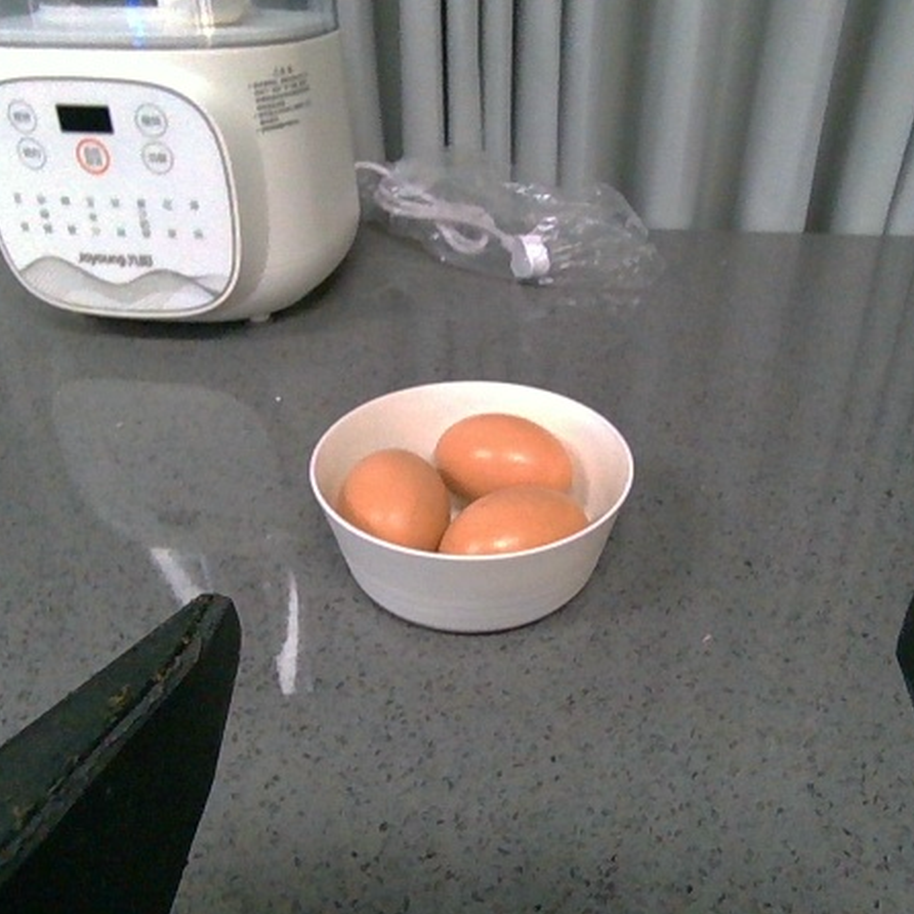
my fingertips and the white bowl at [451, 593], less than 30 cm apart? (Y/N)
Y

Please estimate how far the top egg at [488, 453] lies ahead of the gripper tips along its pointing axis. Measure in centimeters. A rough figure will do. Digits only.
20

